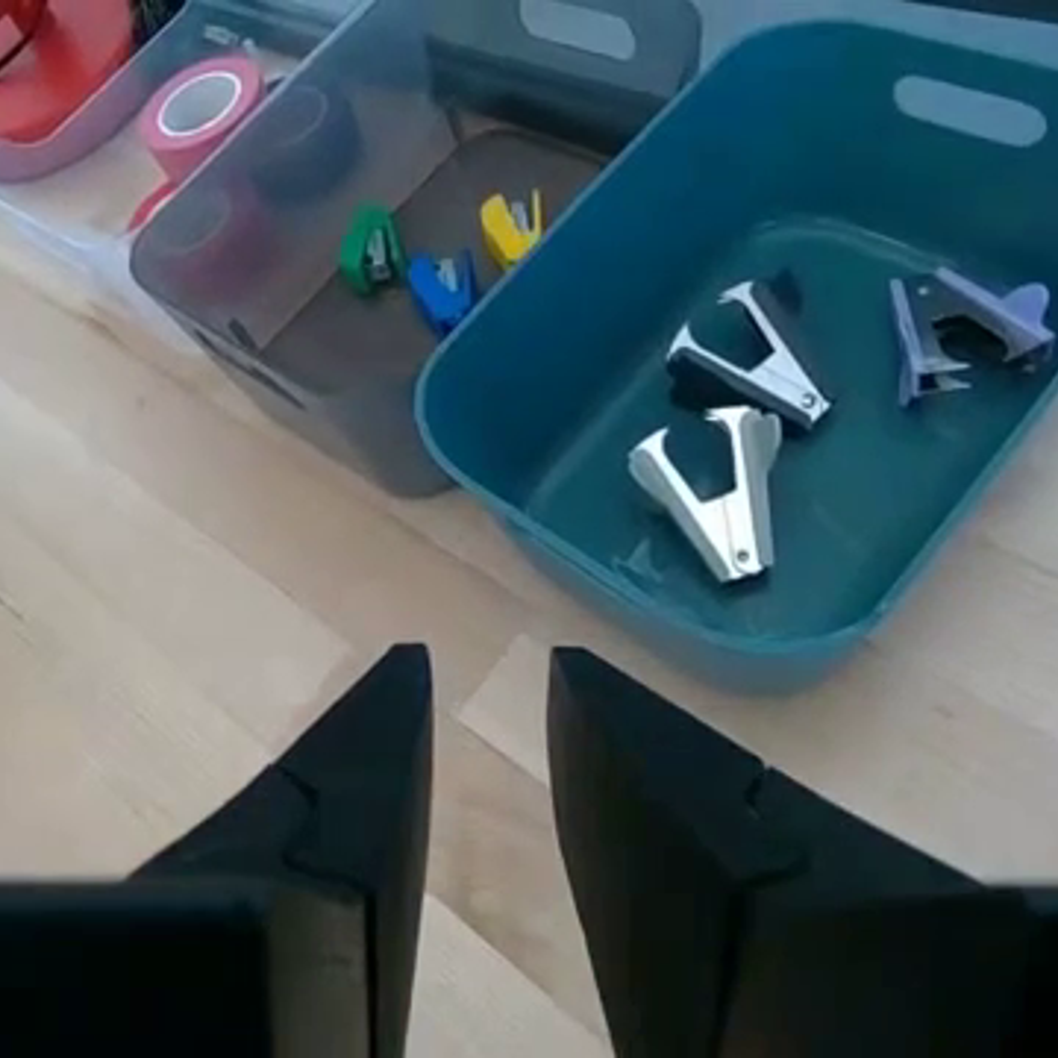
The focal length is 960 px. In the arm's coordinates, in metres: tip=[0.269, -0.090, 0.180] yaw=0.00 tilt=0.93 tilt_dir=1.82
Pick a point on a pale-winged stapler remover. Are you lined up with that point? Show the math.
Pale-winged stapler remover: pixel (727, 518)
Going straight down, the gripper lands at: (663, 925)
Offset right in the image ≈ 0.037 m
Offset up in the image ≈ 0.115 m
Image right, in the arm's axes = (cos(yaw), sin(yaw)) = (cos(0.00), sin(0.00)) = (1.000, 0.000)
Image up, in the arm's axes = (-sin(yaw), cos(yaw)) = (0.000, 1.000)
Move = offset right × image right + offset up × image up = 0.037 × (1.000, 0.000) + 0.115 × (0.000, 1.000) = (0.037, 0.115) m
New position = tip + move = (0.269, -0.090) + (0.037, 0.115) = (0.306, 0.025) m
Length of the move = √(0.037² + 0.115²) = 0.121 m
Lined up (within 0.02 m)? 0.121 ≥ 0.02, so no
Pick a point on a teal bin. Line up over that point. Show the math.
Teal bin: pixel (871, 157)
Going straight down, the gripper lands at: (663, 925)
Offset right in the image ≈ 0.106 m
Offset up in the image ≈ 0.239 m
Image right, in the arm's axes = (cos(yaw), sin(yaw)) = (cos(0.00), sin(0.00)) = (1.000, 0.000)
Image up, in the arm's axes = (-sin(yaw), cos(yaw)) = (0.000, 1.000)
Move = offset right × image right + offset up × image up = 0.106 × (1.000, 0.000) + 0.239 × (0.000, 1.000) = (0.106, 0.239) m
New position = tip + move = (0.269, -0.090) + (0.106, 0.239) = (0.375, 0.149) m
Length of the move = √(0.106² + 0.239²) = 0.261 m
Lined up before moving (within 0.02 m)? 0.261 ≥ 0.02, so no
